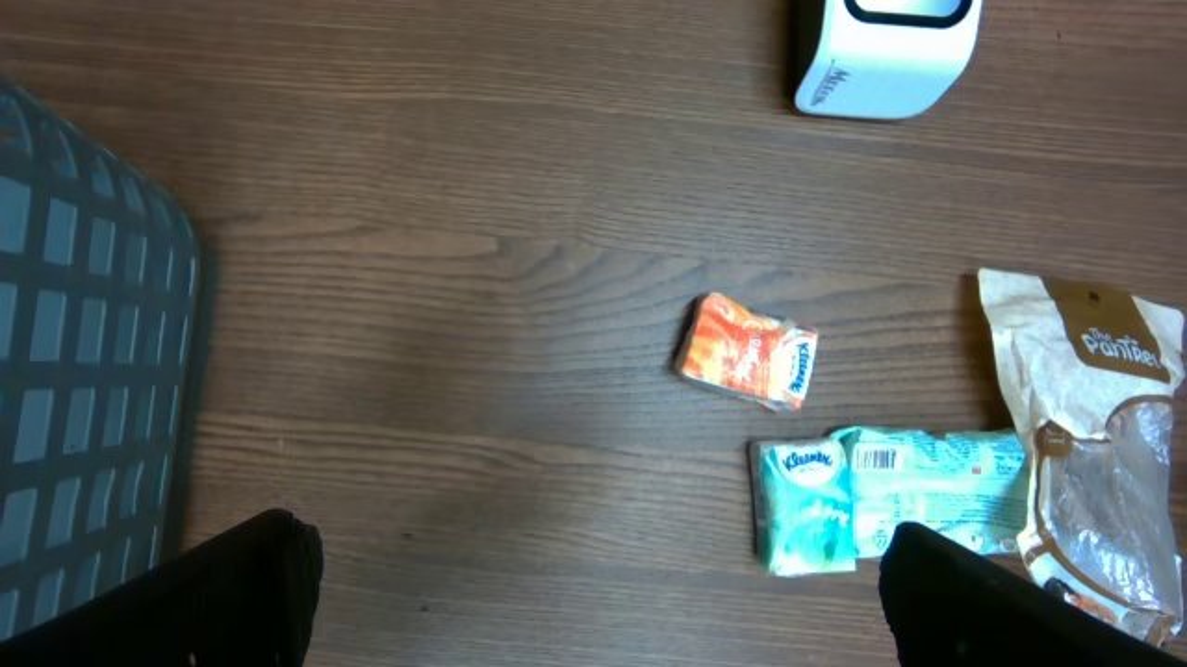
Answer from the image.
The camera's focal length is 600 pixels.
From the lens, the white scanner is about 33.4 cm away.
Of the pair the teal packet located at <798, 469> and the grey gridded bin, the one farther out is the teal packet.
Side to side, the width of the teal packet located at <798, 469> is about 5.4 cm.
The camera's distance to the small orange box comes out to 34.7 cm.
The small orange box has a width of 5.0 cm.
